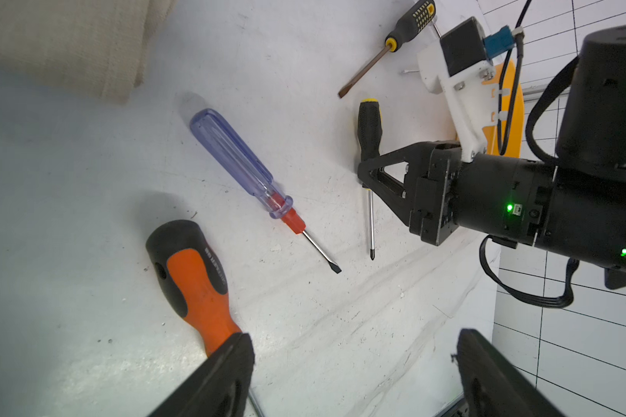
* **the short black-and-yellow screwdriver seen at <413, 22> offset left or right of the jaws (centimeters):** 7.9 to the right
* **forward gripper travel left to the short black-and-yellow screwdriver seen at <413, 22> (centimeters):** 29.0
* **measured fingertip distance to the orange-black screwdriver seen at <192, 280> (centimeters):** 9.5
* **EE-frame vertical error the short black-and-yellow screwdriver seen at <413, 22> (centimeters):** 11.8 up
